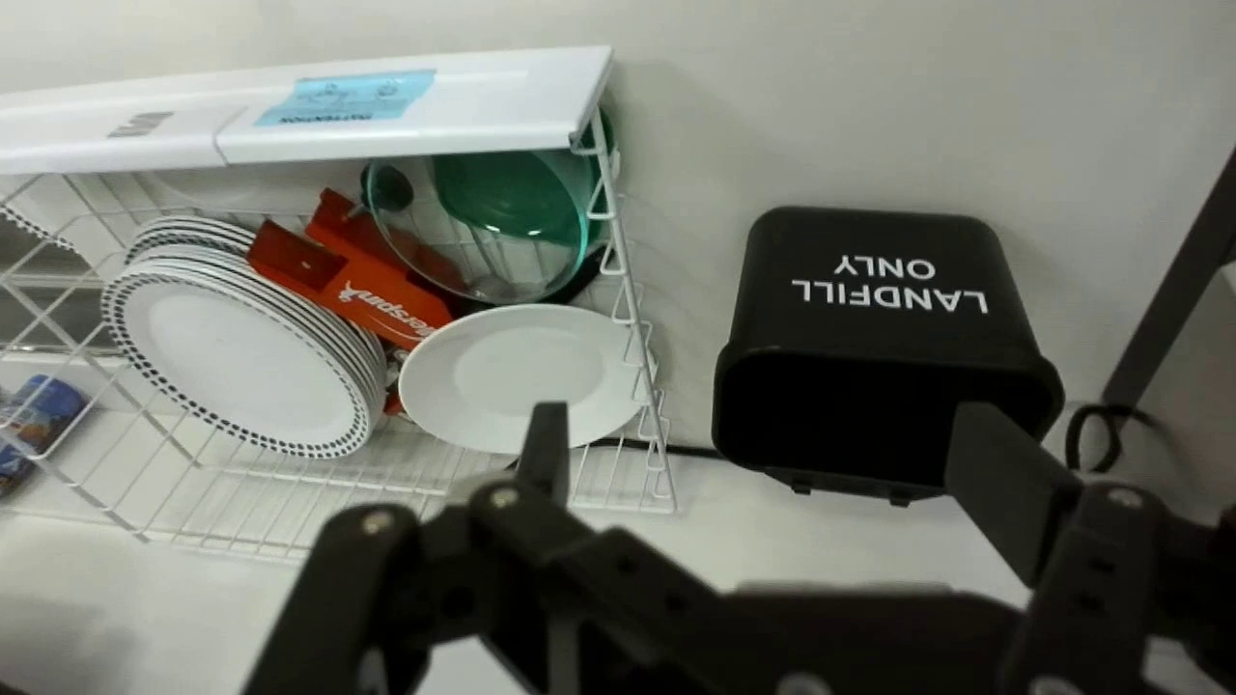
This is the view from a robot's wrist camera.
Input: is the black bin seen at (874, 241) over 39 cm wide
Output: no
